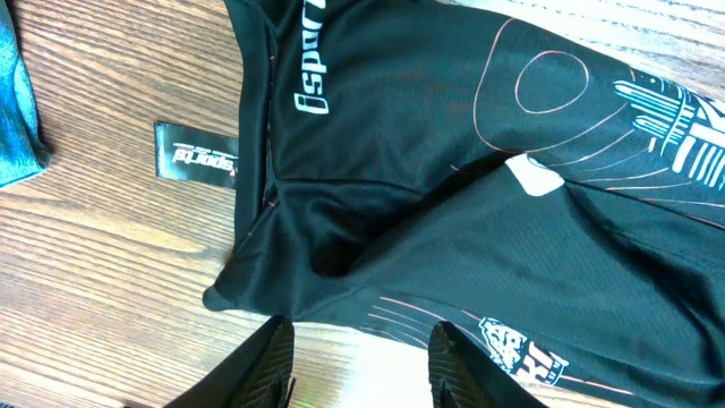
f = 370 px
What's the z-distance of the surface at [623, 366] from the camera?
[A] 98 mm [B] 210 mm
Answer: [B] 210 mm
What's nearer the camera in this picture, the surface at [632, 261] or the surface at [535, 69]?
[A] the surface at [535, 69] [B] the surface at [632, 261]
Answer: [A] the surface at [535, 69]
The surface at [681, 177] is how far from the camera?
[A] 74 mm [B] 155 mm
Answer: [B] 155 mm
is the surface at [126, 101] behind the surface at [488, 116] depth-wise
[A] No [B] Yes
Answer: [B] Yes
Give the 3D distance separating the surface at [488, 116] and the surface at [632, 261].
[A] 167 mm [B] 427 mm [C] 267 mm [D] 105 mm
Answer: [D] 105 mm
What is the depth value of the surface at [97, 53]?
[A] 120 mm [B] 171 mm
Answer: [B] 171 mm
